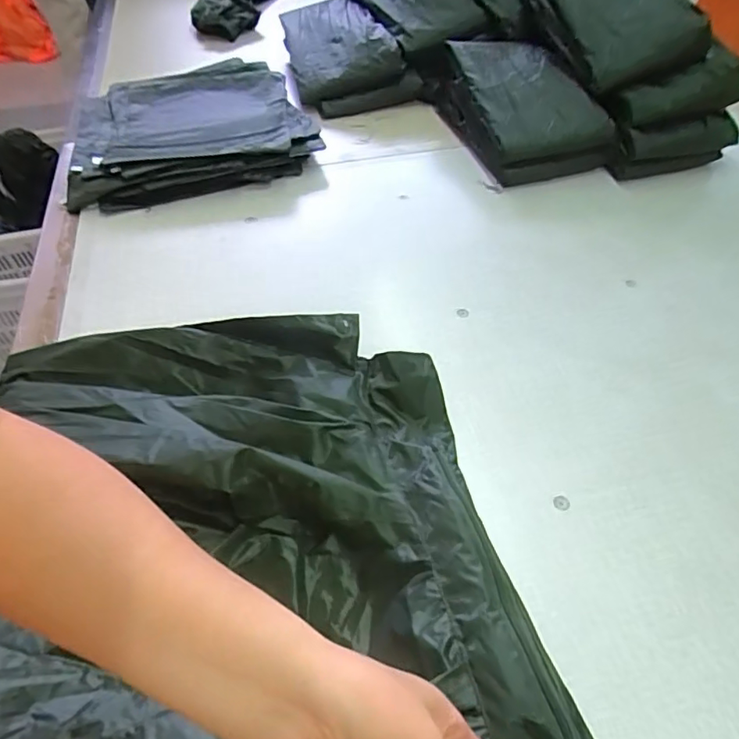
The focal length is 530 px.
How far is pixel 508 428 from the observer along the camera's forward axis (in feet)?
1.723

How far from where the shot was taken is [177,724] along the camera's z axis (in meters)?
0.338

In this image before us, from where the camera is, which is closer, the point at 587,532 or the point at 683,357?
the point at 587,532

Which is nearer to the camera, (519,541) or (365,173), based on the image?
(519,541)

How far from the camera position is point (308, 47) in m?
0.993

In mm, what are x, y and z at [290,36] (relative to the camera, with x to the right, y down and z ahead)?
(-150, -637, 1015)

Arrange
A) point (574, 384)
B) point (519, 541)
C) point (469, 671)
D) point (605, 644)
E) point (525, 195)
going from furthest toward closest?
point (525, 195), point (574, 384), point (519, 541), point (605, 644), point (469, 671)

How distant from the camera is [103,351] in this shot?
54.4cm

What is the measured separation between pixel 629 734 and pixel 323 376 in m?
0.371

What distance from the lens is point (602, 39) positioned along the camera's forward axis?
31.81 inches

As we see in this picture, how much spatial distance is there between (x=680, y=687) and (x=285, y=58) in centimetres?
115.8

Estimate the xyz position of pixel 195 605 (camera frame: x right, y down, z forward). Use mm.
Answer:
(-80, 108, 244)

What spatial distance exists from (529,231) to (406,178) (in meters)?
0.196

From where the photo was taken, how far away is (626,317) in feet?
2.035

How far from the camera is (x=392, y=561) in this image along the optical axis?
0.417m

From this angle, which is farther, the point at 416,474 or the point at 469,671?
the point at 416,474

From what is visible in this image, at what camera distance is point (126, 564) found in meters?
0.244

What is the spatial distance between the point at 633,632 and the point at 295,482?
0.937ft

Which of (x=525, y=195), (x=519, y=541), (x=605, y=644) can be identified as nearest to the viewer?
(x=605, y=644)

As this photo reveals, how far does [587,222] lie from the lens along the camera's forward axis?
728 millimetres

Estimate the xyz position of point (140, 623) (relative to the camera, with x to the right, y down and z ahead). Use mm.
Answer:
(-103, 114, 239)

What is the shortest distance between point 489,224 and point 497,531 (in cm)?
42.1

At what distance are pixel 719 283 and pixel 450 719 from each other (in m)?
0.640
